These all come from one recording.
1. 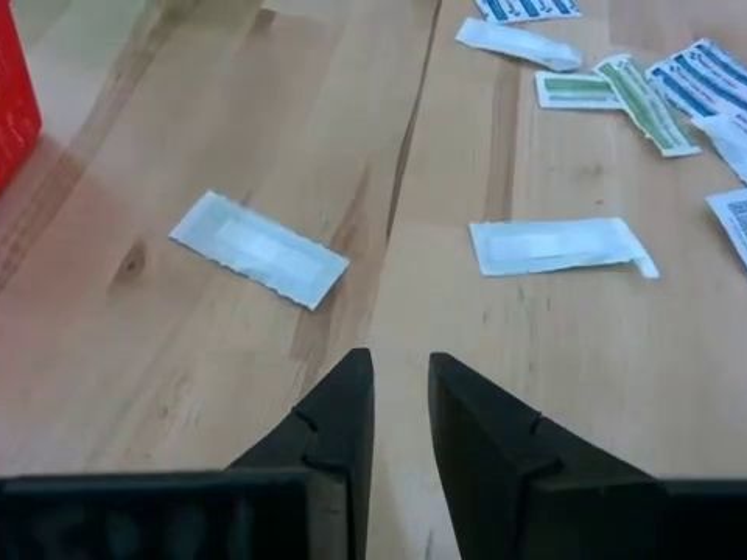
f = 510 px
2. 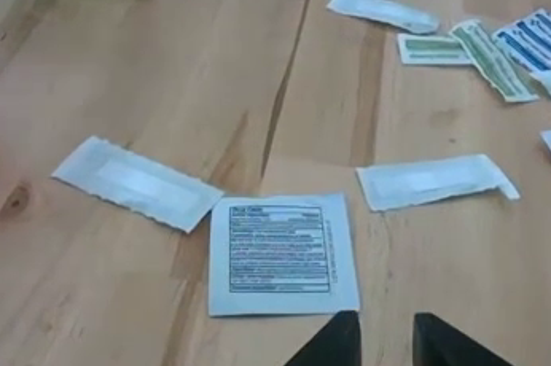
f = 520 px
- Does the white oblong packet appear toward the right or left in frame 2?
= right
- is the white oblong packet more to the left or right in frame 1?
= right
